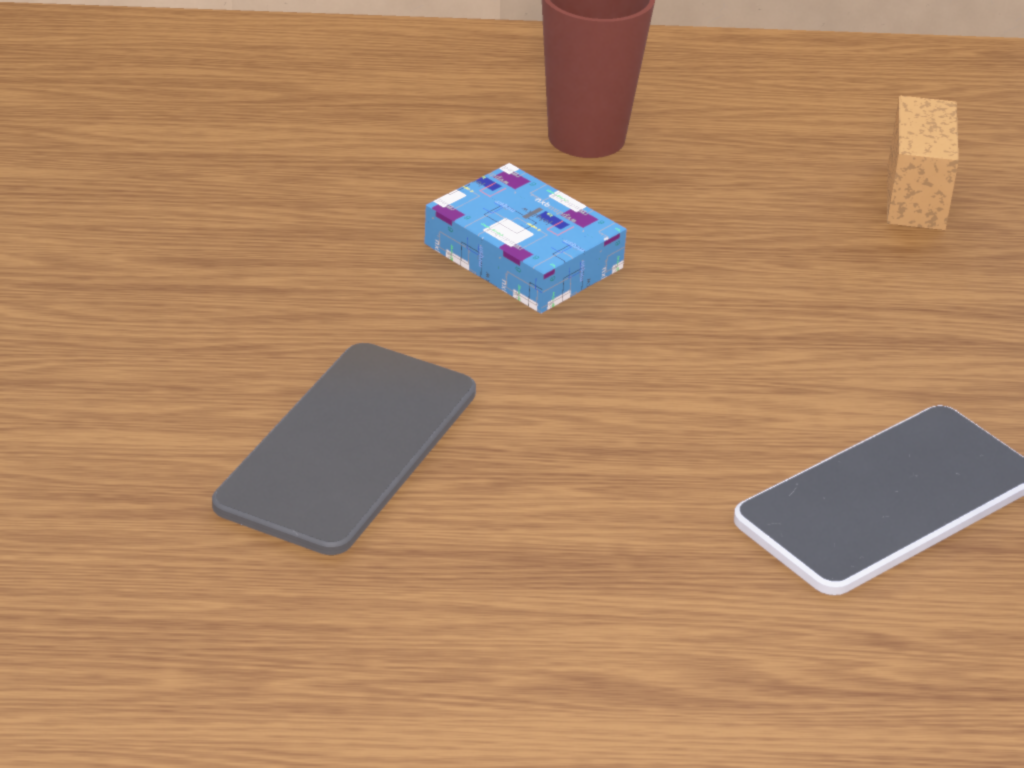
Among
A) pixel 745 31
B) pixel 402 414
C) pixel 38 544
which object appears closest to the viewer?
pixel 38 544

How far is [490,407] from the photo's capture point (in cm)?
125.7

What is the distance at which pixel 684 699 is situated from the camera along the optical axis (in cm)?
109.3

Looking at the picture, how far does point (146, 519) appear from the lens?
3.847ft

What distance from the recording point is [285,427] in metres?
1.222

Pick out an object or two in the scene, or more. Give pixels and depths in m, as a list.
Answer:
- box (525,237): 1.336 m
- cup (592,71): 1.415 m

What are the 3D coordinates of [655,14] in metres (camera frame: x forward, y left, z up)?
(1.660, -0.098, 0.252)

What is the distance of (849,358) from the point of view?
1308mm

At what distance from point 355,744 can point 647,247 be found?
42.5cm

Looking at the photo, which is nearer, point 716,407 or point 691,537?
point 691,537

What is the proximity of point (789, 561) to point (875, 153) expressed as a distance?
0.397 meters

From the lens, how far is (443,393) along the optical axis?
125.1cm

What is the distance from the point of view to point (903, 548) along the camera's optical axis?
3.844ft

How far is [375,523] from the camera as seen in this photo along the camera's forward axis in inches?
46.41

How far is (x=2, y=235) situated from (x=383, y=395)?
26.2cm

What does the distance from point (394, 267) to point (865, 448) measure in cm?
29.0

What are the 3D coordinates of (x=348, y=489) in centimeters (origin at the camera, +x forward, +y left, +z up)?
(118.5, 8.0, -5.1)

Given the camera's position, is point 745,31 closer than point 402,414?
No
